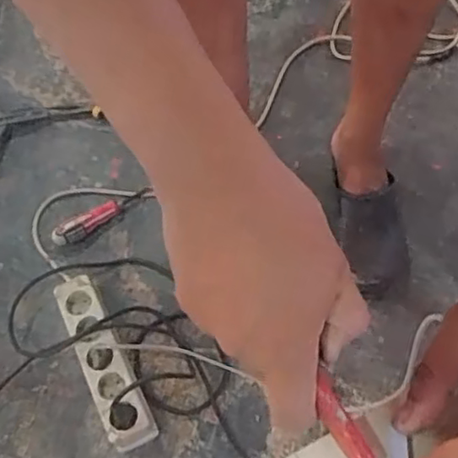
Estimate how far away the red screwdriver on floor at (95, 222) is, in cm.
103.8
